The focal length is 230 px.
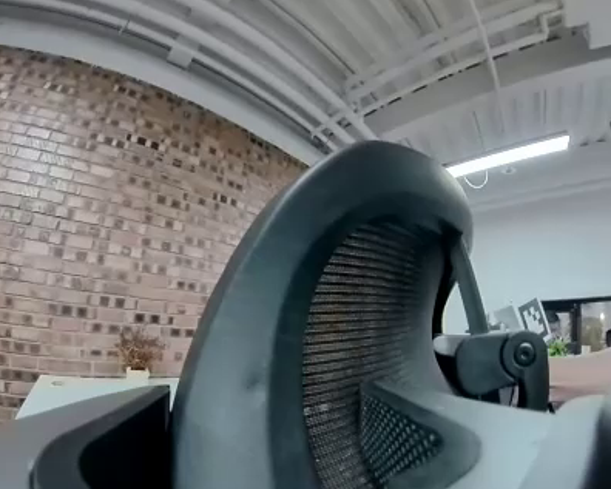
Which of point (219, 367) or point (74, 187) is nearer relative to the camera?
point (219, 367)

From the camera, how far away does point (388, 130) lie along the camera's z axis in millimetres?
2450

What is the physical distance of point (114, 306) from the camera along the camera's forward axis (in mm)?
965

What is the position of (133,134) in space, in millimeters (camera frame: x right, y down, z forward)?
(-1078, -778, 1221)

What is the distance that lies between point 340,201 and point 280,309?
4.1 cm

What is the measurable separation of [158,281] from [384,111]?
2.720m

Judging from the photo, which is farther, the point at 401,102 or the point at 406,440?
the point at 401,102

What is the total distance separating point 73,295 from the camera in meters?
0.805

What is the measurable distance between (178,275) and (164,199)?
1.671 ft

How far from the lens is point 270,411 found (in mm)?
52

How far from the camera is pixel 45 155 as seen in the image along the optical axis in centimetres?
77.9

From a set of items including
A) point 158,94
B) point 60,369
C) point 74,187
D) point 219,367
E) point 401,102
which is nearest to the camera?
point 219,367

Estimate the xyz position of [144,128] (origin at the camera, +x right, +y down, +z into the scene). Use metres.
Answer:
(-1.039, -0.841, 1.285)

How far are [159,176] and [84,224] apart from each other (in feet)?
1.897

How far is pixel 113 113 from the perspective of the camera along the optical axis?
44.35 inches

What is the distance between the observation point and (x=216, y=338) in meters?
0.053

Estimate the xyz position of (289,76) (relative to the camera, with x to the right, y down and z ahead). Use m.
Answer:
(-0.077, -1.530, 1.943)

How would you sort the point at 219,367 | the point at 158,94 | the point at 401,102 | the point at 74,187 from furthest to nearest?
the point at 401,102, the point at 158,94, the point at 74,187, the point at 219,367

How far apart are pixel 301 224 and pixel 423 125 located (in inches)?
117.28

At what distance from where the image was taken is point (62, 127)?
0.863m

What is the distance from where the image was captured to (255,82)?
72.58 inches

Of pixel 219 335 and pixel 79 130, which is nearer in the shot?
pixel 219 335

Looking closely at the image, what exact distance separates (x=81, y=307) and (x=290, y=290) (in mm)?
1406
